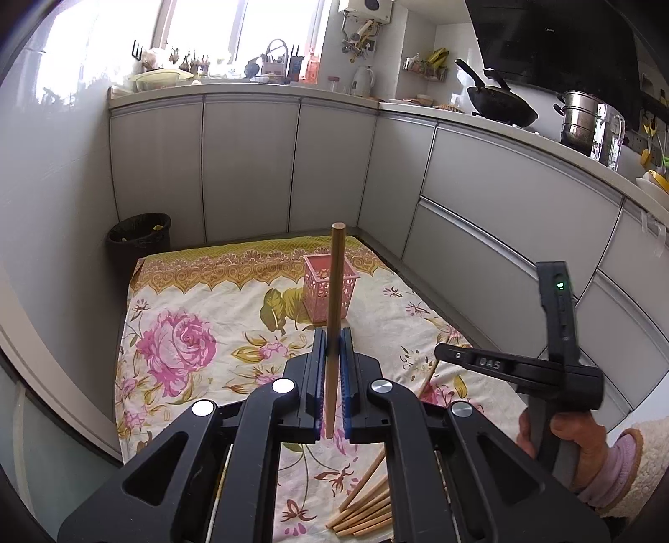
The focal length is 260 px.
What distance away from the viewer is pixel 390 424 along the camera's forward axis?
0.216 feet

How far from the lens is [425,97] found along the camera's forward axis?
130.8 centimetres

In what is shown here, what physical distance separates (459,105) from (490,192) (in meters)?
0.93

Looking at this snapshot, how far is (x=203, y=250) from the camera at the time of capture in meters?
0.59

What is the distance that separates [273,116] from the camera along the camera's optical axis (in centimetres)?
90.0

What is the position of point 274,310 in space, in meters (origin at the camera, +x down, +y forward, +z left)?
(0.071, 0.471, 0.112)

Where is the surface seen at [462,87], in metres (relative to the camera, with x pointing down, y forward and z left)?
(-1.138, 1.123, -0.779)

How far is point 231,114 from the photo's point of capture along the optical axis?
812 millimetres

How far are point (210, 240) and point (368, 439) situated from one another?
118.2 cm

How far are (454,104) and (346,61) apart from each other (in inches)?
30.05

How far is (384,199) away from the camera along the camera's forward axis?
1.21 metres

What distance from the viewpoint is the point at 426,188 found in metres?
0.96

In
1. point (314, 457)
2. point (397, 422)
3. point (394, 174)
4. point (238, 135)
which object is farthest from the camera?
point (394, 174)

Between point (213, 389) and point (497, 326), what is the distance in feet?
2.85

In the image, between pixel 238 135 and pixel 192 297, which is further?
pixel 238 135

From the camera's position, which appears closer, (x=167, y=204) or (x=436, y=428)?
(x=436, y=428)

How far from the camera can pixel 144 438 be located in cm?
21.3

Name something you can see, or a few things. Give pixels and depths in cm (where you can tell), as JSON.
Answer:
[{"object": "dark bin", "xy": [140, 238]}, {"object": "steel pot", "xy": [578, 120]}, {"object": "single wooden chopstick", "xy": [335, 308], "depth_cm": 12.1}, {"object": "wok", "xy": [500, 105], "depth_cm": 69.5}]
